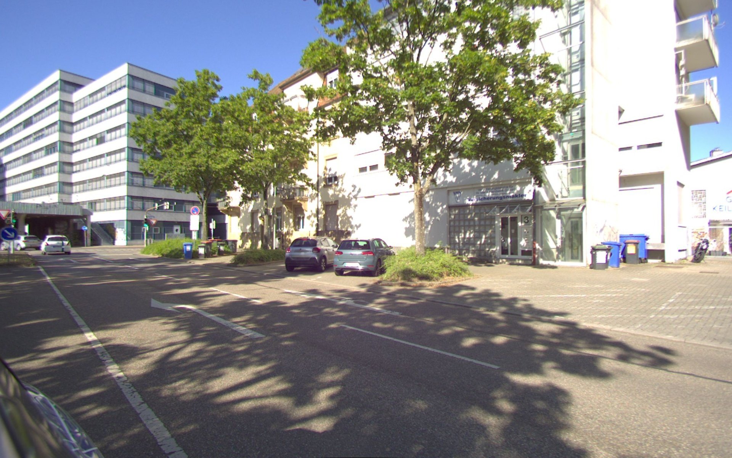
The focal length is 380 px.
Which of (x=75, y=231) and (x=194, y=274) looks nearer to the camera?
(x=194, y=274)

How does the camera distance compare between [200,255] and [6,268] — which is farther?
[200,255]

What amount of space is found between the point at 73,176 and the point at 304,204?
66869 mm

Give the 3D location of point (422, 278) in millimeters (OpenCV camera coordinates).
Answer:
(2007, 1594, 12338)

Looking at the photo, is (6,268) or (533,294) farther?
(6,268)

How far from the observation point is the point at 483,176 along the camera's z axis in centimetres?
1911

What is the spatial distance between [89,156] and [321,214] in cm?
6183

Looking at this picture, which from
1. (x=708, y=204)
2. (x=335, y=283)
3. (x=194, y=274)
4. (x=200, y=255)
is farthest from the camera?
(x=708, y=204)

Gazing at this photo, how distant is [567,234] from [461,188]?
17.9 ft

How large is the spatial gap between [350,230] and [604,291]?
58.8 ft

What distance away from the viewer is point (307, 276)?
595 inches

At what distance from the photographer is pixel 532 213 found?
17161mm

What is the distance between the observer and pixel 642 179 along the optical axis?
18856mm

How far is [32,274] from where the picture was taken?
1431 cm

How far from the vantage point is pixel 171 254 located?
27.0m

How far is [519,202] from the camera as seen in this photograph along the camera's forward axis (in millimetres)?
17996

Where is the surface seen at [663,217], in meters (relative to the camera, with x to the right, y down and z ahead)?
(14.53, -0.47, 18.19)

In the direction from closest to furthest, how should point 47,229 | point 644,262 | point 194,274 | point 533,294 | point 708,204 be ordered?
point 533,294
point 194,274
point 644,262
point 708,204
point 47,229

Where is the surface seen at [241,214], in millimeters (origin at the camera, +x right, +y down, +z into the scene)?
(-12445, -1317, 39695)

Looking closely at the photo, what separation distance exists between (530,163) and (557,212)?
11.9 feet

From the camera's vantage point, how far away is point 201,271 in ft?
57.3

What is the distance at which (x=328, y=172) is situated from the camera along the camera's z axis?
28.9 m

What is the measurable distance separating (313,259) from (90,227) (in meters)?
60.3
